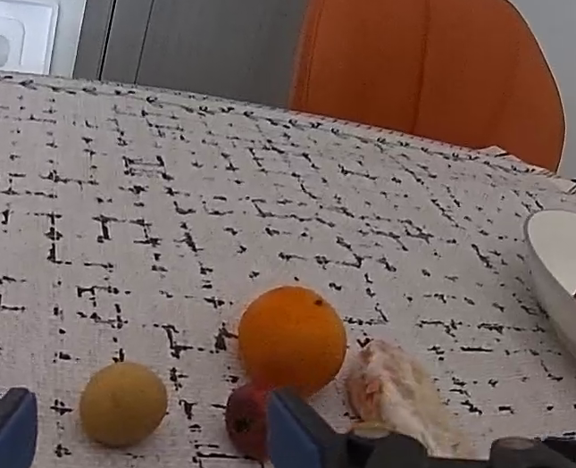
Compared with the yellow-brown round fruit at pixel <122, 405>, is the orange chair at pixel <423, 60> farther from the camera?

yes

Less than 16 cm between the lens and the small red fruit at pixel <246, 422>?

no

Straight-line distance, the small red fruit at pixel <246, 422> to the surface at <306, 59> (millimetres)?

589 mm

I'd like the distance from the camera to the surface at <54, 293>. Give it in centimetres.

24.4 cm

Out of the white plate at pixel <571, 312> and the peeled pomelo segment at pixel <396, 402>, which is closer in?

the peeled pomelo segment

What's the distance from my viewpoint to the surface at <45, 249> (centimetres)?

26.8 cm

